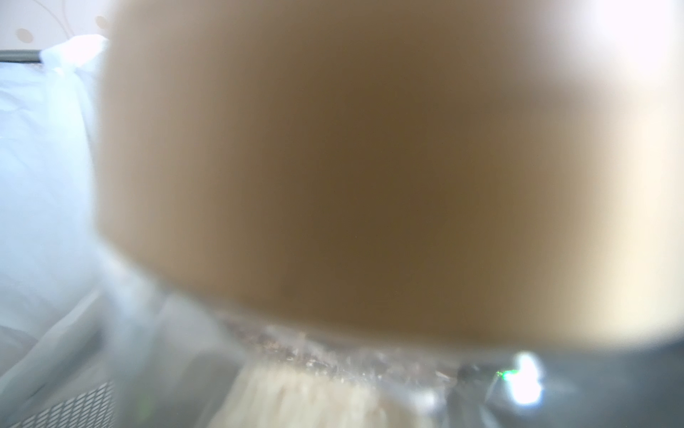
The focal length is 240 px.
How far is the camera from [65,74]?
0.178m

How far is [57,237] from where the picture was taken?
23.5 cm

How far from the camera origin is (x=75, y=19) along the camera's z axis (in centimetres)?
41.8

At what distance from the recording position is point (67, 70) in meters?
0.176

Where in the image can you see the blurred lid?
(333, 166)

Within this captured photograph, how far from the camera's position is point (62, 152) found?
0.689 feet

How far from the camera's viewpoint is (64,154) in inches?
8.32
